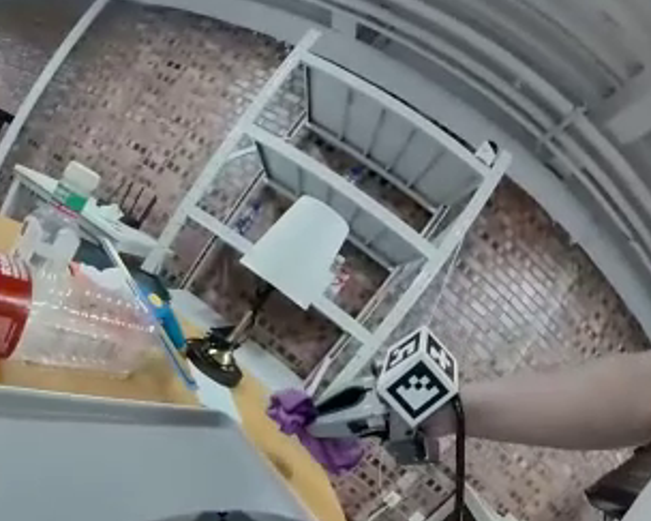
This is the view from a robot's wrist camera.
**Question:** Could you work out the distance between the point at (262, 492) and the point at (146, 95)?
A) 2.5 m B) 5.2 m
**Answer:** A) 2.5 m

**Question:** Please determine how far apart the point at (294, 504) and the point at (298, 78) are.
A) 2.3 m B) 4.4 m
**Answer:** A) 2.3 m

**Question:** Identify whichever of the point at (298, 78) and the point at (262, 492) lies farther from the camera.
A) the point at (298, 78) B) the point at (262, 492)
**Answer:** A) the point at (298, 78)

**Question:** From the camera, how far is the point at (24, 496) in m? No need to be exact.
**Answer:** 0.1 m

